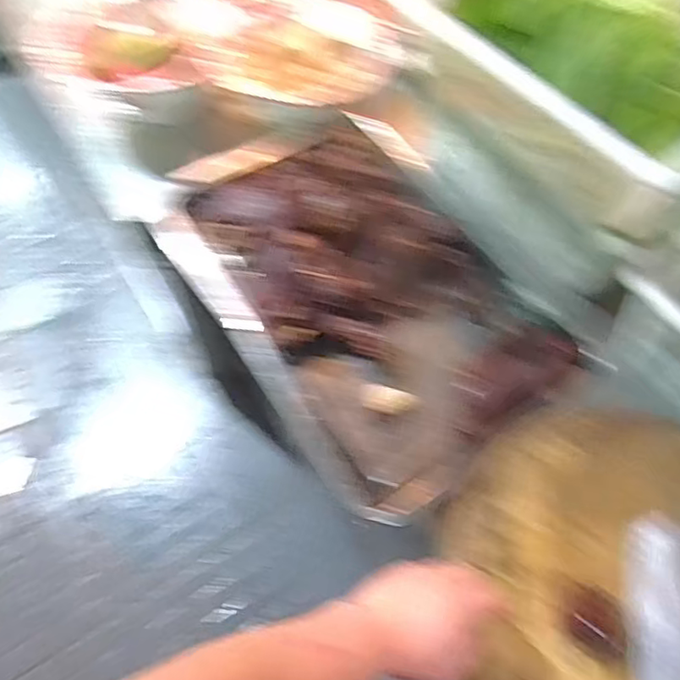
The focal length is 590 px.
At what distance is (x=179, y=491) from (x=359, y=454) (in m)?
0.985

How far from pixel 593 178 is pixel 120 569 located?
1415 millimetres

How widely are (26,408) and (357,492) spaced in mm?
1355

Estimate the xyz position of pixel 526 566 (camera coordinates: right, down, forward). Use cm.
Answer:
(19.4, 23.6, 61.5)

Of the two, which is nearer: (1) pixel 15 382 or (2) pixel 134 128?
(2) pixel 134 128

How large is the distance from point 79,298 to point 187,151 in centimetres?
89.4

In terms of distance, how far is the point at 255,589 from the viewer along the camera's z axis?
1.488 meters

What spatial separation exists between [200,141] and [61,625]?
3.941 feet

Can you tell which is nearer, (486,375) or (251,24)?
(486,375)

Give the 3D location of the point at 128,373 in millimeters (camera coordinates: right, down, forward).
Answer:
(-629, 99, 1751)

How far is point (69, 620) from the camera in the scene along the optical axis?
1.458 meters

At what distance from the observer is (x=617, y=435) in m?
0.675

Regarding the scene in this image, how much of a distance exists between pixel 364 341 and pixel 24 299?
4.870ft

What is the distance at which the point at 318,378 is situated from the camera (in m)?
0.798

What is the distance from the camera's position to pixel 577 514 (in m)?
0.643

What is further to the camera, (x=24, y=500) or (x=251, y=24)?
(x=24, y=500)

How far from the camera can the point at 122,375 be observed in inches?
68.67

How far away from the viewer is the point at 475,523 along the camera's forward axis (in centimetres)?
64.3

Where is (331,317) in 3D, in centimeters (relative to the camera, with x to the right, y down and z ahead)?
(-1.2, -3.1, 82.5)

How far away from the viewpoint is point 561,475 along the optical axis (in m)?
0.662

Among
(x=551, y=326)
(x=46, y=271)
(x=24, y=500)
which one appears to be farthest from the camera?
(x=46, y=271)

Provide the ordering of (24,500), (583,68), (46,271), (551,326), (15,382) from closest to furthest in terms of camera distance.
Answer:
(583,68) < (551,326) < (24,500) < (15,382) < (46,271)

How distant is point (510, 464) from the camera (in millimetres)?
672
